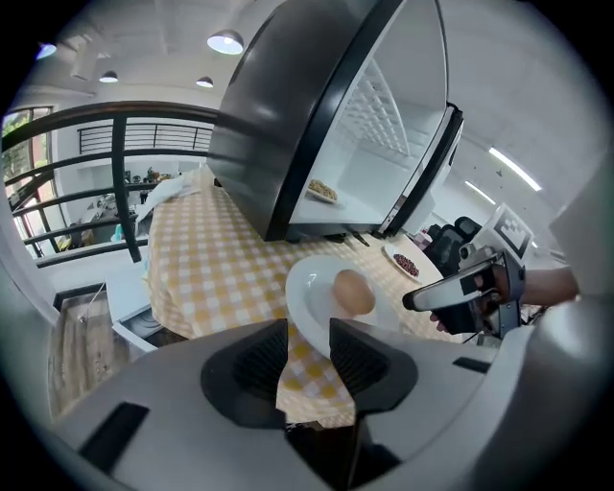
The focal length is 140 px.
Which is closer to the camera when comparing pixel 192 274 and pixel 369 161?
pixel 192 274

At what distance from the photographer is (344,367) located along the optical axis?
75 millimetres

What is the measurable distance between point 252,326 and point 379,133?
18.61 inches

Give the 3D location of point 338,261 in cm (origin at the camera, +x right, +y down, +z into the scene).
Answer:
(4.5, 2.2, 21.9)

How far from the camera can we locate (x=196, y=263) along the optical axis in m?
0.13

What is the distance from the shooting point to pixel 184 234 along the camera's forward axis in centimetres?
15.3

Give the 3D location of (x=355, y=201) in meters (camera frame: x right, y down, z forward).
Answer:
(0.147, -0.143, 0.433)

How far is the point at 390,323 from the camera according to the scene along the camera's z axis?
160 mm

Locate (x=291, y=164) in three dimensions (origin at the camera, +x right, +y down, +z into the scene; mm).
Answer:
(-14, -64, 103)

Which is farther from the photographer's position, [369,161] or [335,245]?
[369,161]

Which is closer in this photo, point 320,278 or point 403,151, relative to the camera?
point 320,278

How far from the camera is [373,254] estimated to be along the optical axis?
329 mm

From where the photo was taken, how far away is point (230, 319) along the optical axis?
0.11 meters

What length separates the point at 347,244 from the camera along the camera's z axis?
0.32 m

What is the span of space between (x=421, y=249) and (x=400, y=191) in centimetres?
131.9

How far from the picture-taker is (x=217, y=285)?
0.12 m

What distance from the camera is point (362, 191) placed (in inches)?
17.41

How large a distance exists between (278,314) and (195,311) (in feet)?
0.24

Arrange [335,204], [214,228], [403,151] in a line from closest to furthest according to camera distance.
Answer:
[214,228] → [335,204] → [403,151]

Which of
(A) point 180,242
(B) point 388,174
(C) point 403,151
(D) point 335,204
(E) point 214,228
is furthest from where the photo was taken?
(B) point 388,174

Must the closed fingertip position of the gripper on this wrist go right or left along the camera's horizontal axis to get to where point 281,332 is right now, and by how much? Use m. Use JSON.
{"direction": "left", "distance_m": 0.026}

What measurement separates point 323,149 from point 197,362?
15.8cm

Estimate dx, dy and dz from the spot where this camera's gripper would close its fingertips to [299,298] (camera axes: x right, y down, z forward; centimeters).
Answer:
(-1.7, 0.0, 3.3)

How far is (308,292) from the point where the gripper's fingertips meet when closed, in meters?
0.05

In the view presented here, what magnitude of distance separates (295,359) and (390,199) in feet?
1.49

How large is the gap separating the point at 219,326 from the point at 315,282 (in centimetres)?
11.5

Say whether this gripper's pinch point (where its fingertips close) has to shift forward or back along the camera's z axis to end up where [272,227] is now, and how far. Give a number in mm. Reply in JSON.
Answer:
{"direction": "forward", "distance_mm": 24}
